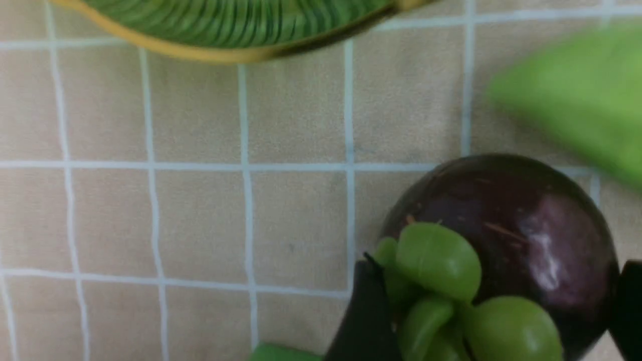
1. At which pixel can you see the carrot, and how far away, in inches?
This image doesn't seem to have a carrot in it.
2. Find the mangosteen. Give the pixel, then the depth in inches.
x=501, y=215, 4.0 in
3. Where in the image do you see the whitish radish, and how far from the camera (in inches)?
I don't see a whitish radish.
